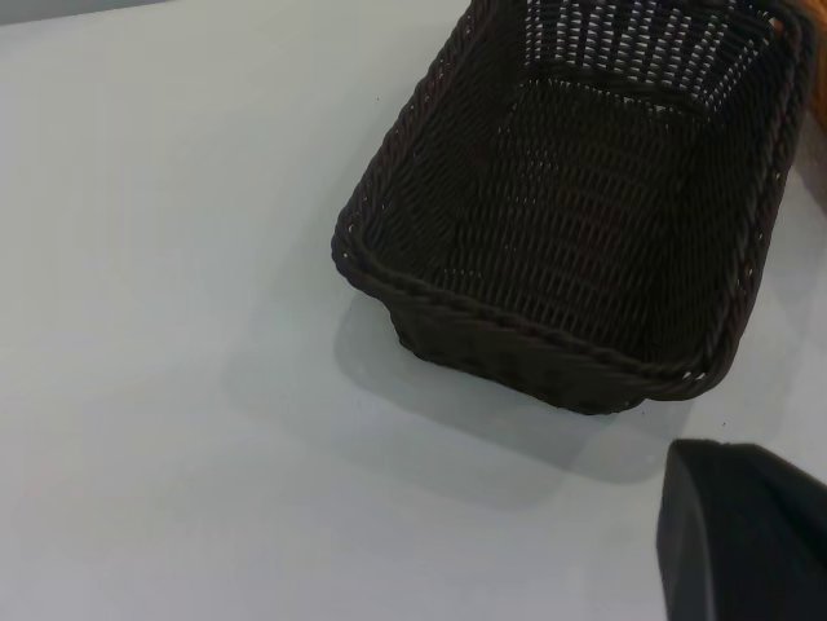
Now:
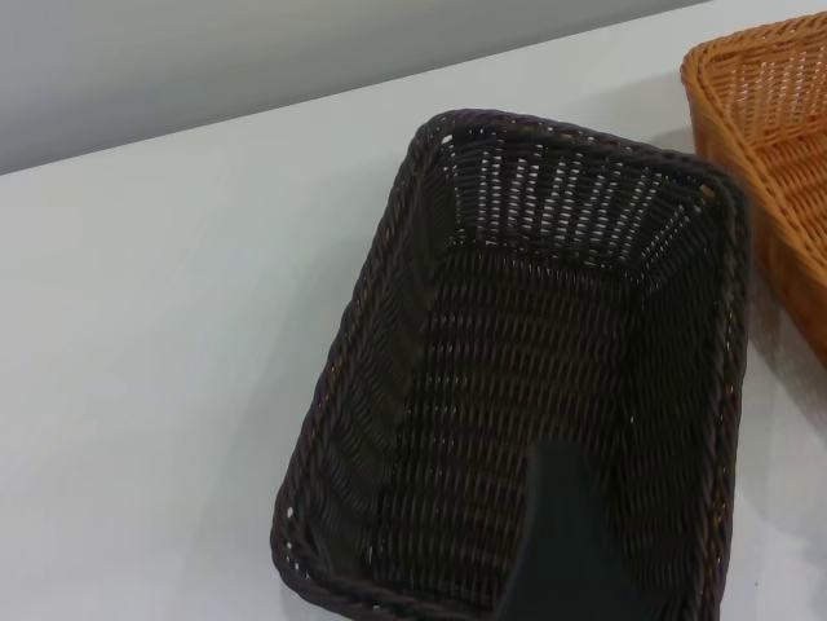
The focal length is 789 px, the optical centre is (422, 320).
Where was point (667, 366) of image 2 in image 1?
[720, 178]
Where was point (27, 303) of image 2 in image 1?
[141, 101]
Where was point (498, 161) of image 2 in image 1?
out of view
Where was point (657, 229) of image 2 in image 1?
[726, 67]
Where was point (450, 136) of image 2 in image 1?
out of view
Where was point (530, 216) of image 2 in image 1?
[605, 54]
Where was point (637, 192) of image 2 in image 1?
[710, 26]
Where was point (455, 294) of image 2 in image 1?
[525, 122]
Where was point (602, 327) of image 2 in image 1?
[663, 160]
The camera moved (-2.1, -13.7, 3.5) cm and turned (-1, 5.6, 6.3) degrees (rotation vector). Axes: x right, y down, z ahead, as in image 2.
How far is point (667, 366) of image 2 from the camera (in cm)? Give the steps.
Same point in image 1: (720, 178)
Lens distortion: small
With the camera's turn undone = (720, 178) rotated by (1, -5.6, -6.3) degrees = (618, 141)
Shift in y = 141 - 366 = -225 px
Pixels from centre = 141 - 320 = -179 px
Depth = (focal length × move down - pixels from centre × move ahead) / shift = (789 × (-13.7) - (-179) × 3.5) / (-225) = (-10809.3 - (-626.5)) / (-225) = -10182.8 / (-225) = 45.3 cm
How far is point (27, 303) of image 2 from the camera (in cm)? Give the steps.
Same point in image 1: (141, 101)
Lens distortion: small
With the camera's turn undone = (141, 101) rotated by (1, -5.6, -6.3) degrees = (25, 115)
Shift in y = 115 - 303 = -188 px
Pixels from centre = 115 - 320 = -205 px
Depth = (focal length × move down - pixels from centre × move ahead) / shift = (789 × (-13.7) - (-205) × 3.5) / (-188) = (-10809.3 - (-717.5)) / (-188) = -10091.8 / (-188) = 53.7 cm
